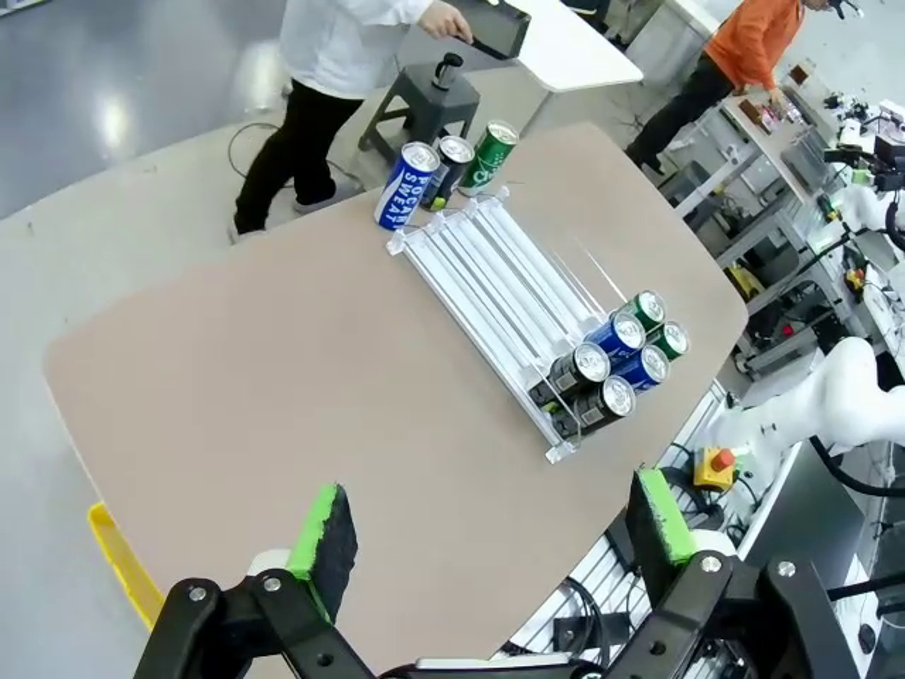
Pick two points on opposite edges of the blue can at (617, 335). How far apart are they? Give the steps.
Actual size ≈ 5.2 cm
Edges: (607, 323), (633, 354)
Size in pixels = sqrt((633 - 607)^2 + (354 - 323)^2) = 40 px
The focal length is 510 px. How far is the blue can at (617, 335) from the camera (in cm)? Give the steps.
Depth = focal length * actual size / size in pixels = 510 * 5.2 / 40 = 66.3 cm
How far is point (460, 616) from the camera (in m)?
0.533
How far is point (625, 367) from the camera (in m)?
0.636
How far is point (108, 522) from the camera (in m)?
1.048
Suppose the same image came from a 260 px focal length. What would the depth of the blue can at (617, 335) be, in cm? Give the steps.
Depth = focal length * actual size / size in pixels = 260 * 5.2 / 40 = 33.8 cm
